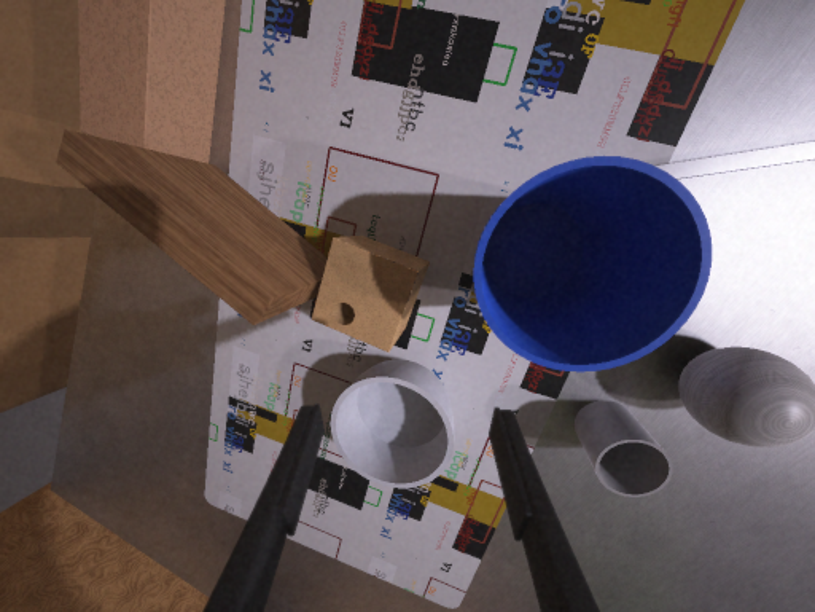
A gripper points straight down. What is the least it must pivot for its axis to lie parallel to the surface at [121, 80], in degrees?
About 90°
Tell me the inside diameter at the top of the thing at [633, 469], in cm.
About 4.5 cm
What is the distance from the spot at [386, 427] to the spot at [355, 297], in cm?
About 15.6 cm
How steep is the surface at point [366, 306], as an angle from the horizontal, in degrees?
About 0°
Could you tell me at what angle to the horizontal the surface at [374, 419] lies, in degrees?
About 1°
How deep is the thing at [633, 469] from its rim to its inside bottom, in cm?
About 5.0 cm
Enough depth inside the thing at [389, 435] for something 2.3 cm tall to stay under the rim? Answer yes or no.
Yes
